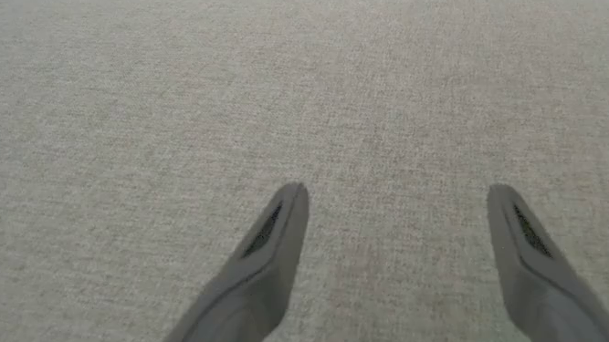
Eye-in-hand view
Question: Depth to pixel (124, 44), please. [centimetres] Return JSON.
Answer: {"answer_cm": 24.4}

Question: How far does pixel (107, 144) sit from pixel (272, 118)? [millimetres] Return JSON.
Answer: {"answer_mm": 57}

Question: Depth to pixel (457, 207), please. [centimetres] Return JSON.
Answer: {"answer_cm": 13.0}

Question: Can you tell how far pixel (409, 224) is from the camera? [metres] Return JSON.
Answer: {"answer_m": 0.129}

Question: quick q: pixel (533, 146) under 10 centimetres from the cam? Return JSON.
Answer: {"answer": false}

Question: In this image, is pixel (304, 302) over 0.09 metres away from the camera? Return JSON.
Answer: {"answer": true}

